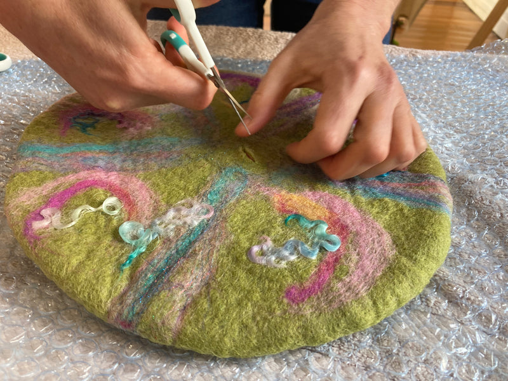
Quick question, how long is the green felted wool piece?
A. 13.4 inches
B. 28.0 inches
C. 58.6 inches
D. 6.4 inches
A
I want to know how far the green felted wool piece is from the camera.
A. 35.9 inches
B. 17.4 inches
B
